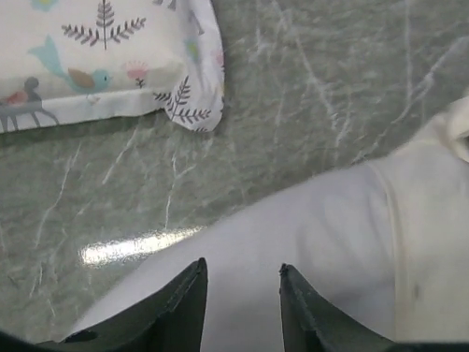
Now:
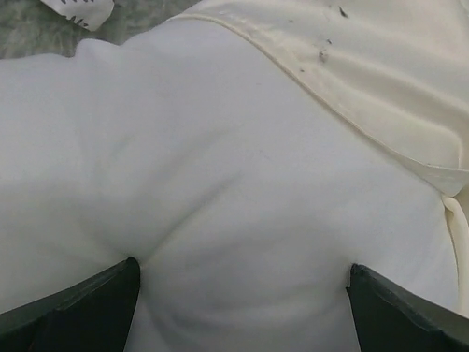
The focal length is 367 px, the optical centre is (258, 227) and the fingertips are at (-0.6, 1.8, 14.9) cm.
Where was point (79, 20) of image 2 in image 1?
[201, 128]
